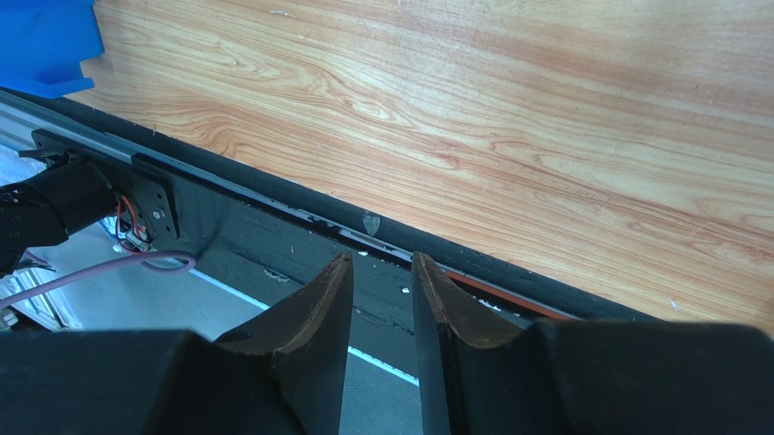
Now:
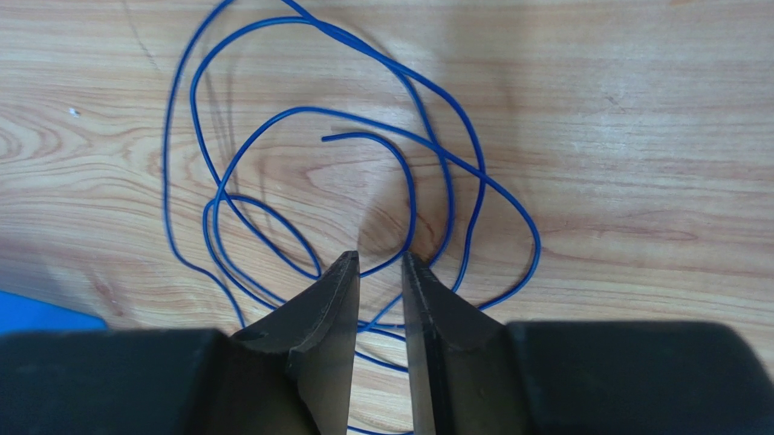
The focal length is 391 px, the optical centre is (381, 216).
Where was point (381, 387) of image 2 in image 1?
out of view
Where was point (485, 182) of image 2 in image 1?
out of view
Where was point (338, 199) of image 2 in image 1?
out of view
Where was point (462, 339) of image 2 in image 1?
on the gripper
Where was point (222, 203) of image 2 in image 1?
out of view
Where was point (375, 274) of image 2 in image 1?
out of view
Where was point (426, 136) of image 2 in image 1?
out of view
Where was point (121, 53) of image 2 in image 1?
out of view
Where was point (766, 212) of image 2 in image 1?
out of view
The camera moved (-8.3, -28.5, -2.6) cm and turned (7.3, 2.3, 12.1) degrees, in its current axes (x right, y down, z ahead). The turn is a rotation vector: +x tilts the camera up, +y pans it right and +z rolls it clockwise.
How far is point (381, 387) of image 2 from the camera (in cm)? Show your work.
Same point in image 1: out of view, so can't triangulate
Depth ~ 19.5 cm
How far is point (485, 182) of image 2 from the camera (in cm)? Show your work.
Same point in image 1: out of view, so can't triangulate
Depth ~ 12.8 cm
